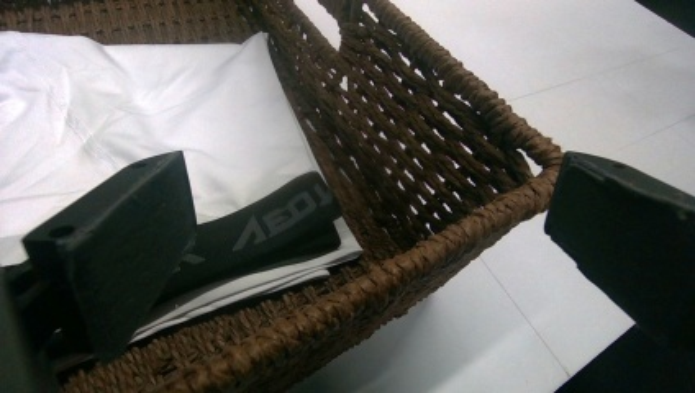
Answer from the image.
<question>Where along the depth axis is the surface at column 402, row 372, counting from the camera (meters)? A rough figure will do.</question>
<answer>Around 0.19 meters.</answer>
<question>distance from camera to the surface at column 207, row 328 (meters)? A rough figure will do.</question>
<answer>Estimated at 0.18 meters.</answer>
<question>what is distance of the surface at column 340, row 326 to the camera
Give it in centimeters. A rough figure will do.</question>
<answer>Close to 8 centimeters.</answer>
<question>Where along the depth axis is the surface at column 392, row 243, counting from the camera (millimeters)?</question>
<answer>It's about 228 millimeters away.</answer>
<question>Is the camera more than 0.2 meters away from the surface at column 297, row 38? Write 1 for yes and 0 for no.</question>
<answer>1</answer>
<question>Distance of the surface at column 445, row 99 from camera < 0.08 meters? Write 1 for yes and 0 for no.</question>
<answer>0</answer>
